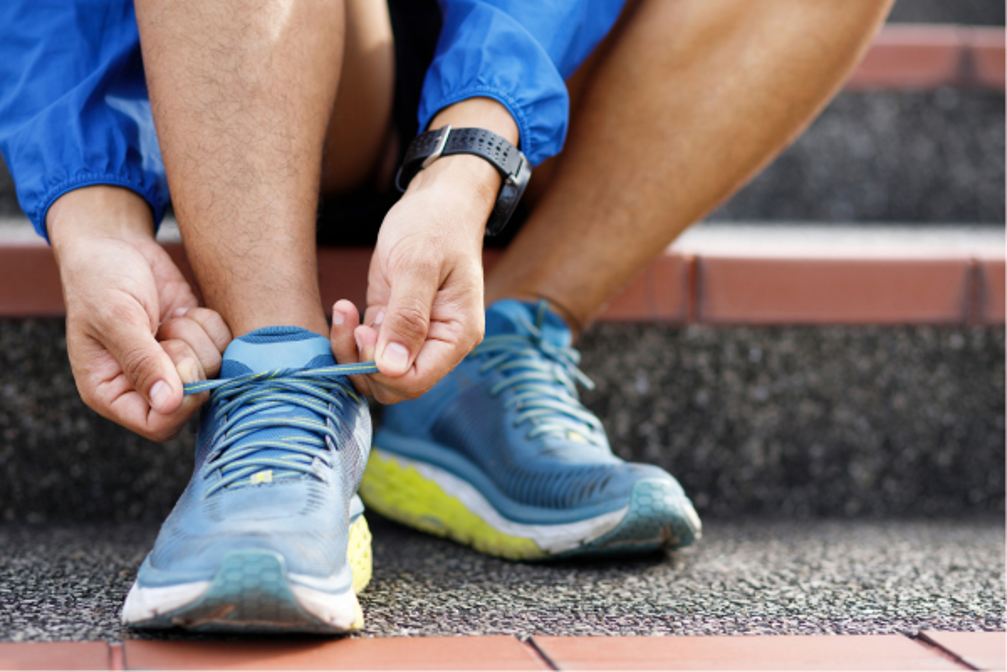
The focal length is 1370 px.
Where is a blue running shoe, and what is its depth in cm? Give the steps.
Position in the image: (519, 456)
Edges: (388, 409), (697, 526)
Size in the image = √((697 - 388)² + (526 - 409)²) = 330 px
Physical size ≈ 22.5 cm
Depth = focal length · physical size / size in the image = 1370 · 22.5 / 330 = 93.4 cm
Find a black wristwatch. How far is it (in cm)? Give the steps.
Position in the image: (475, 148)
Edges: (412, 143), (527, 183)
Size in the image = √((527 - 412)² + (183 - 143)²) = 122 px
Physical size ≈ 7.4 cm
Depth = focal length · physical size / size in the image = 1370 · 7.4 / 122 = 83.1 cm
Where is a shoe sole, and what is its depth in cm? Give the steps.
Position in the image: (511, 538)
Edges: (360, 491), (699, 535)
Size in the image = √((699 - 360)² + (535 - 491)²) = 342 px
Physical size ≈ 22.5 cm
Depth = focal length · physical size / size in the image = 1370 · 22.5 / 342 = 90.1 cm
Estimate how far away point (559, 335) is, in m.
0.981
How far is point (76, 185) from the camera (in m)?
0.833
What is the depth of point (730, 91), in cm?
97.2
